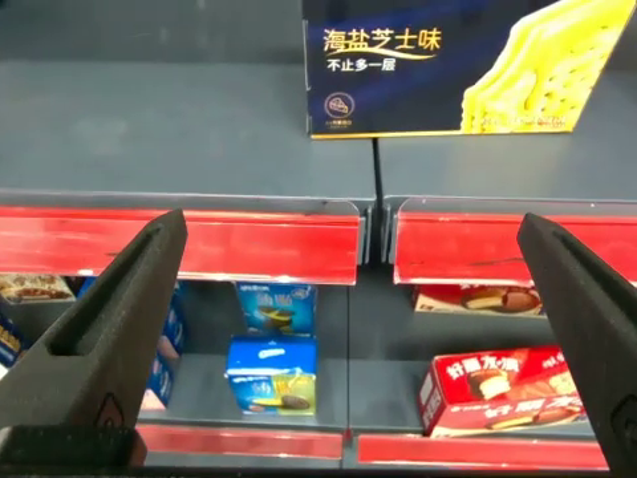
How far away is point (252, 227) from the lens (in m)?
0.231

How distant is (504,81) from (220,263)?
0.186 metres

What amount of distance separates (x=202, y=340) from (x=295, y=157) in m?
0.447

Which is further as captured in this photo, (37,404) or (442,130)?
(442,130)

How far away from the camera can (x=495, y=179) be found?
0.772ft

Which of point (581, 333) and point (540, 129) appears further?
point (540, 129)

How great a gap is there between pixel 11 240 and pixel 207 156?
0.118m

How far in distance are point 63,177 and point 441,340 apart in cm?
52.7

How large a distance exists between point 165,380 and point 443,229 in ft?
1.542

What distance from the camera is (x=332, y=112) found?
0.816 ft

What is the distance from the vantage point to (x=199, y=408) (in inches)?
22.34

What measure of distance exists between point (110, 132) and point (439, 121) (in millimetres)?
202

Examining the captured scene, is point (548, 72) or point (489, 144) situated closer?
point (548, 72)

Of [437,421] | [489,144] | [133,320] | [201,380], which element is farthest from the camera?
[201,380]

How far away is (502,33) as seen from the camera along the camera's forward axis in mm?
214

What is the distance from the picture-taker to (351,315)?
65.0cm

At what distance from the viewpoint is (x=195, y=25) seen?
0.359m

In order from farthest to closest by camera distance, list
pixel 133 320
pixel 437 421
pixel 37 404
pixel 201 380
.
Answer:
pixel 201 380
pixel 437 421
pixel 133 320
pixel 37 404

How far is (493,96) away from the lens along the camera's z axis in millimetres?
240

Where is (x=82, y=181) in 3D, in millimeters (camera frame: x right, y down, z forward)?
(-131, -32, 241)

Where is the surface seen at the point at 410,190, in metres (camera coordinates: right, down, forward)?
(0.050, -0.026, 0.232)

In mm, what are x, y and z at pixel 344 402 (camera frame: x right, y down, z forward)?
(34, 217, 573)

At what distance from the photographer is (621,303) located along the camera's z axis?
89 mm
